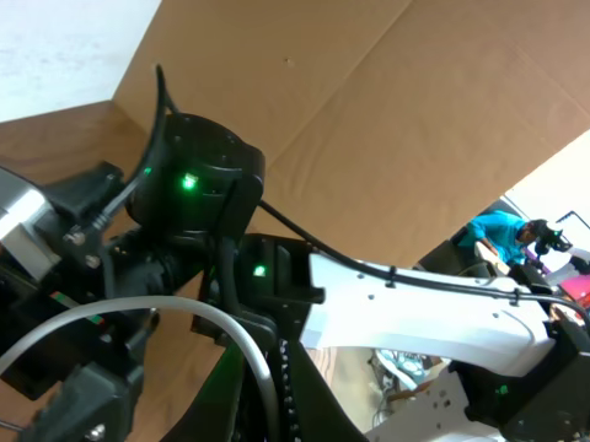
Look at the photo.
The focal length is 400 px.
- estimated depth of the point at x=309, y=254: 292 millimetres
- the point at x=224, y=193 depth from viewpoint: 213 millimetres
- the point at x=210, y=243 camera depth: 238 millimetres
- camera depth of the point at x=449, y=37: 758 millimetres
